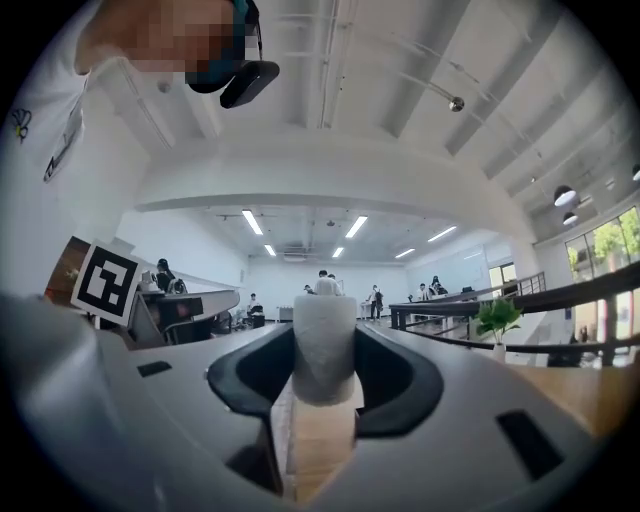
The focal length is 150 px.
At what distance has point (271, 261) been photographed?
603.0 centimetres

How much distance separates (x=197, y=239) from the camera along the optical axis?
3.105m

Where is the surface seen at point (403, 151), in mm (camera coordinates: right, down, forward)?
(1281, -1607, 1994)

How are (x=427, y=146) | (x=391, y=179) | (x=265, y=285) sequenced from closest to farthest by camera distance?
(x=391, y=179), (x=427, y=146), (x=265, y=285)

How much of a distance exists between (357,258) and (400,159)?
4425 millimetres

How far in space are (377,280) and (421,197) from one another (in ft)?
16.226

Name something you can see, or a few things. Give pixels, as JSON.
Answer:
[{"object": "potted plant", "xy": [497, 320]}]

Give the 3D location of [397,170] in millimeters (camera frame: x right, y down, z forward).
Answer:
(1024, -1126, 1824)

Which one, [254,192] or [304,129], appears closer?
[254,192]

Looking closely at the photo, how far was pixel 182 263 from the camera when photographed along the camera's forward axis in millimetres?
2599

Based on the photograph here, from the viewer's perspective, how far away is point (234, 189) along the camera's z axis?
4.703 ft

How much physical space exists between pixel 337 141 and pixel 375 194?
3.221ft

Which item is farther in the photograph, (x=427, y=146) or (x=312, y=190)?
(x=427, y=146)

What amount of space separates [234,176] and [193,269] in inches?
112.65

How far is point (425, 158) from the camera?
205.3 centimetres

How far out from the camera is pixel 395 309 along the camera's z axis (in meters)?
1.332

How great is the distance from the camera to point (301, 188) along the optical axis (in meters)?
1.528

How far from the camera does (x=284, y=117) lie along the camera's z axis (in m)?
1.726
